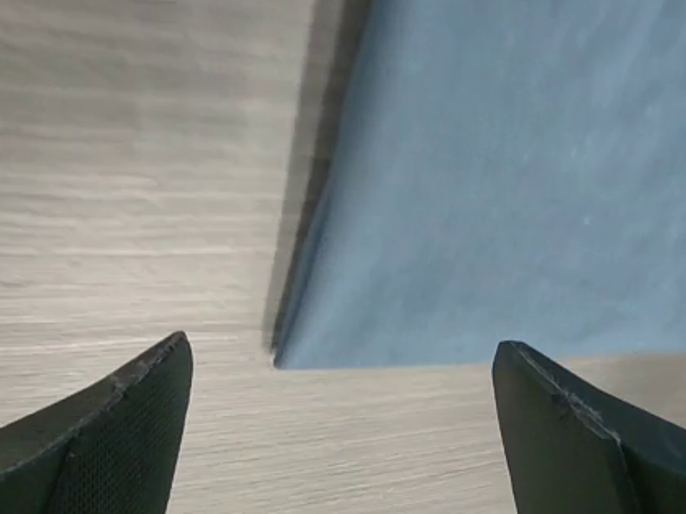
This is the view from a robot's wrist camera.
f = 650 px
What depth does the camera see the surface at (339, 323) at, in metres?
That's 0.242 m.
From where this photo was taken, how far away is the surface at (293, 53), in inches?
Roughly 7.6 in from the viewpoint.
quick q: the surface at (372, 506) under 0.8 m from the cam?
Yes.
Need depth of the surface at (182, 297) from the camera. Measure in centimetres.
Its depth is about 22.4 cm.
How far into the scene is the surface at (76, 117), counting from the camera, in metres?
The surface at (76, 117) sits about 0.181 m away.
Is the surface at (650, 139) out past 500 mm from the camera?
No.
